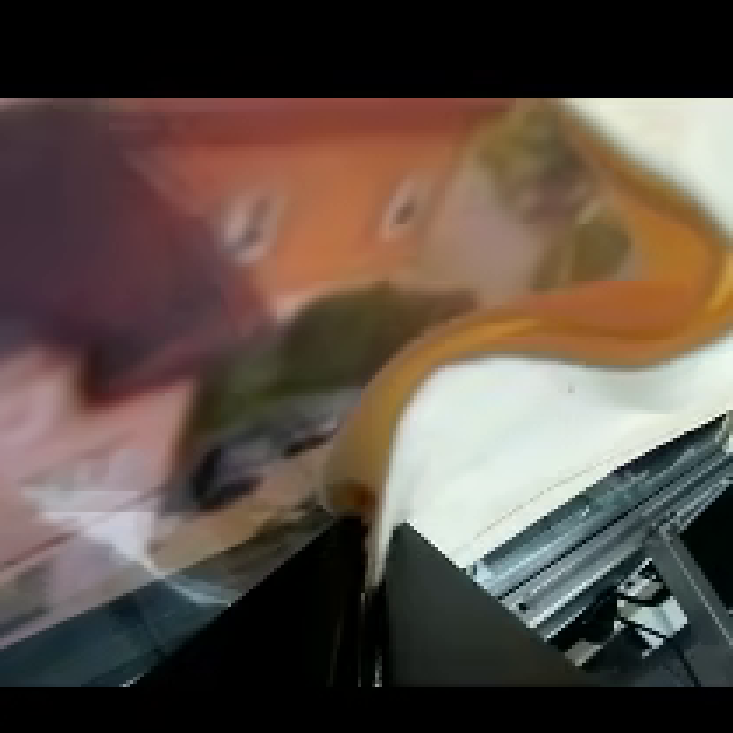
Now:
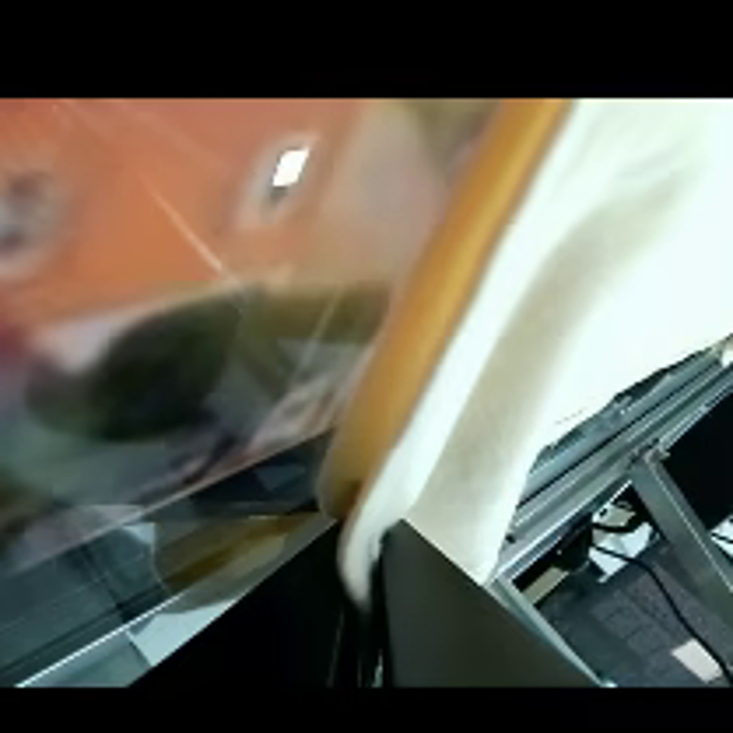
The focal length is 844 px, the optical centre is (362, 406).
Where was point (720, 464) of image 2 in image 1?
out of view
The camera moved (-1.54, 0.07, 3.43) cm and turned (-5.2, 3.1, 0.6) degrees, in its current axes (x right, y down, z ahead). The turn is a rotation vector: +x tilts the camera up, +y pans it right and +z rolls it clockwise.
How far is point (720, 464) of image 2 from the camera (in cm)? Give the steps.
Same point in image 1: out of view, so can't triangulate
Depth by eye ≈ 65.9 cm
